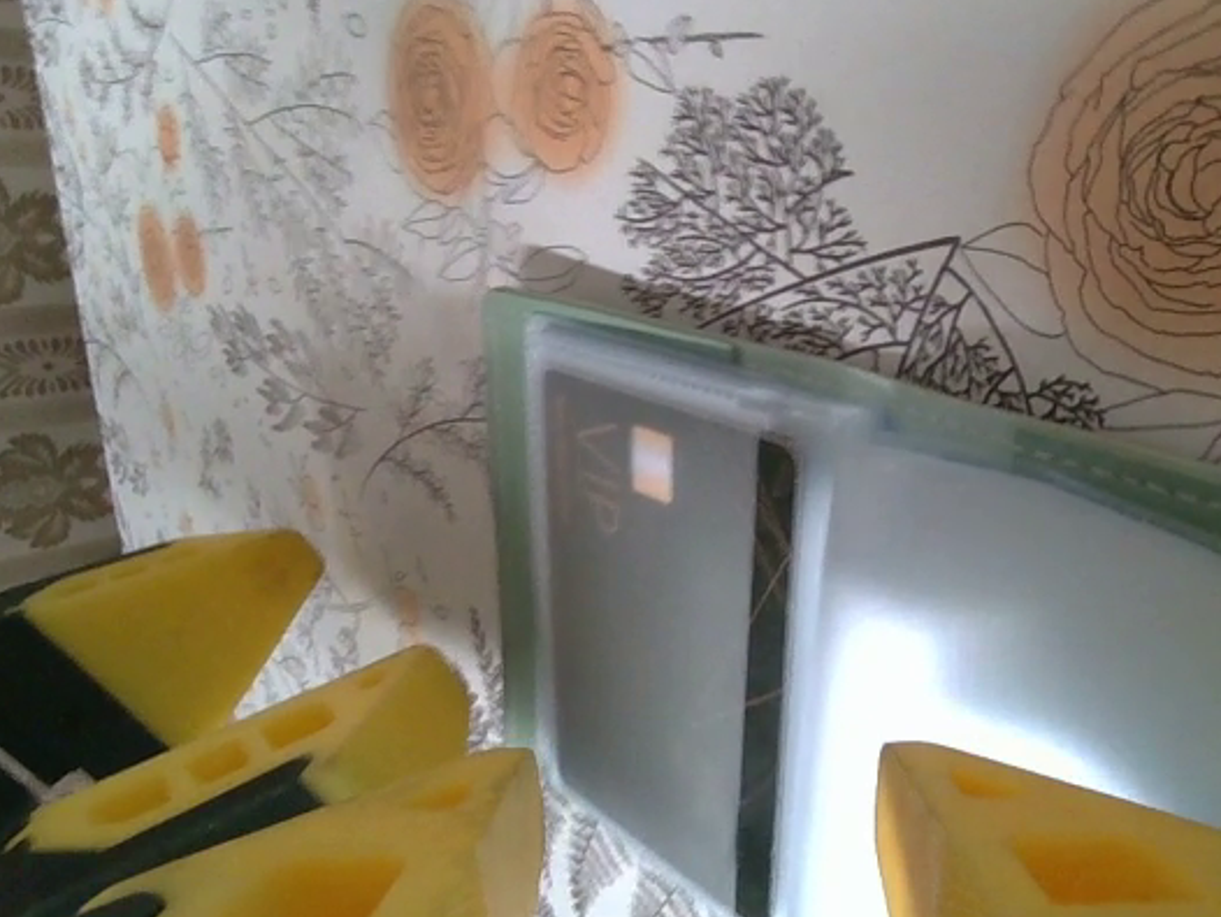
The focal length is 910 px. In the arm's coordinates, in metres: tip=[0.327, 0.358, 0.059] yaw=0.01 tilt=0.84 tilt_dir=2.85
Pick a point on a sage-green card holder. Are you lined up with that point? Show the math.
Sage-green card holder: pixel (781, 562)
Going straight down, the gripper lands at: (874, 691)
Gap right in the image ≈ -0.014 m
Gap up in the image ≈ 0.013 m
Image right, in the arm's axes = (cos(yaw), sin(yaw)) = (cos(0.01), sin(0.01)) = (1.000, 0.010)
Image up, in the arm's axes = (-sin(yaw), cos(yaw)) = (-0.010, 1.000)
Move = gap right · image right + gap up · image up = -0.014 · (1.000, 0.010) + 0.013 · (-0.010, 1.000) = (-0.014, 0.013) m
Target = tip + move = (0.327, 0.358) + (-0.014, 0.013) = (0.313, 0.371) m
Distance to move = √((-0.014)² + 0.013²) = 0.019 m
Lined up (within 0.02 m)? 0.019 < 0.02, so yes
